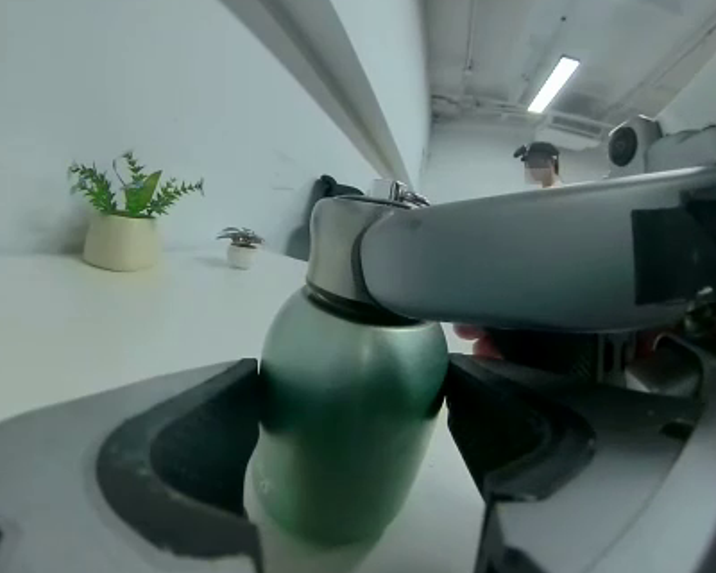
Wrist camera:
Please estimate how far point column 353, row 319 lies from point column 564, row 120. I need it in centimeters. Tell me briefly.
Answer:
A string stretched from point column 353, row 319 to point column 564, row 120 would measure 485 cm.
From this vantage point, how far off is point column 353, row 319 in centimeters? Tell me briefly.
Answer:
Relative to the camera, point column 353, row 319 sits at a depth of 10 cm.
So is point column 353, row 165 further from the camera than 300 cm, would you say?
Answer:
no
